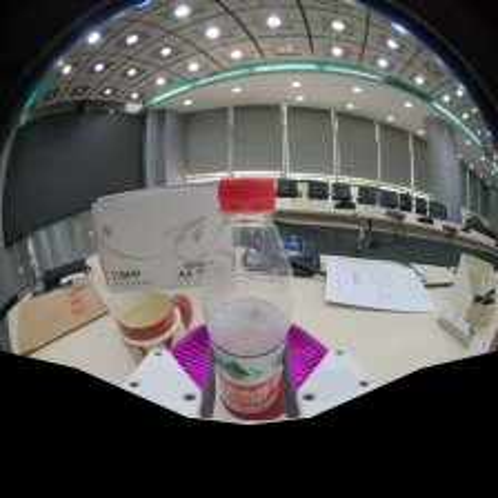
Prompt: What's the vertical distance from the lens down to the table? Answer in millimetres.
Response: It's 226 millimetres up.

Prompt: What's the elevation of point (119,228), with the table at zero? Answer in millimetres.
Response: It's 156 millimetres up.

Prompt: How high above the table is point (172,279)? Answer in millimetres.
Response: It's 28 millimetres up.

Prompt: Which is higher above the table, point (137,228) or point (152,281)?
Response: Point (137,228) is higher.

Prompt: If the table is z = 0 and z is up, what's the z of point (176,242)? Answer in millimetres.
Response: Its height is 113 millimetres.

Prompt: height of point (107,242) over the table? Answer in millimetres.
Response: It's 130 millimetres up.

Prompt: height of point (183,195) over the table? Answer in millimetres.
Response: It's 206 millimetres up.

